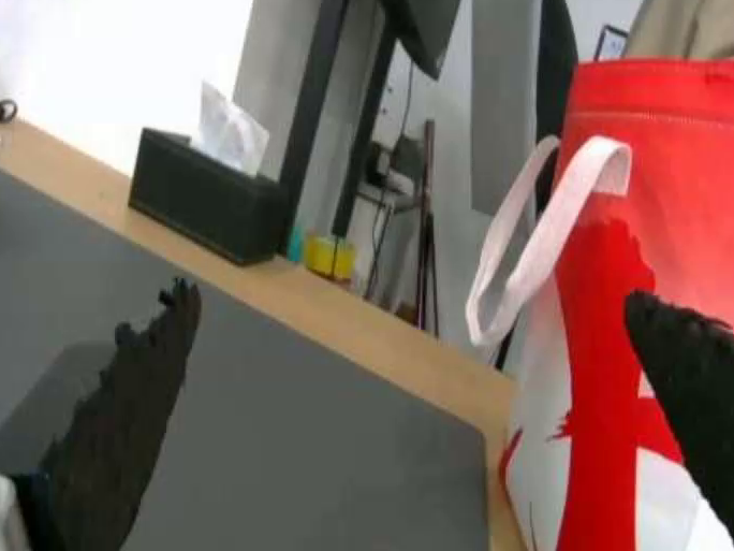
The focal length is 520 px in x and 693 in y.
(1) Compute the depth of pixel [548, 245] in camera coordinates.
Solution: 32.2 centimetres.
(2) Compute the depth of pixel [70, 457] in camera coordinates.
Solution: 8.8 centimetres.
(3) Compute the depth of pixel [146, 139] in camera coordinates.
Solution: 81.1 centimetres.
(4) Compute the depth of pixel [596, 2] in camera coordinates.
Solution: 269.0 centimetres.
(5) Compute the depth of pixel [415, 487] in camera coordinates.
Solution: 47.1 centimetres.
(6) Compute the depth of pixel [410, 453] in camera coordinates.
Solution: 51.3 centimetres.
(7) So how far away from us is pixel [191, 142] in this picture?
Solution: 86.3 centimetres.
